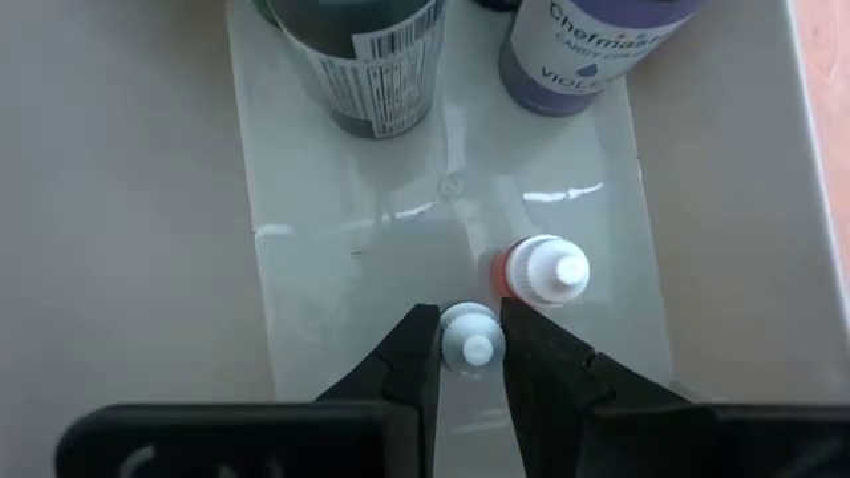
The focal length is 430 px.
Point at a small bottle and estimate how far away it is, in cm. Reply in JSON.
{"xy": [473, 337], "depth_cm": 9.0}
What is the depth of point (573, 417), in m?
0.062
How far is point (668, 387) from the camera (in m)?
0.136
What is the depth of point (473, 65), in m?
0.138
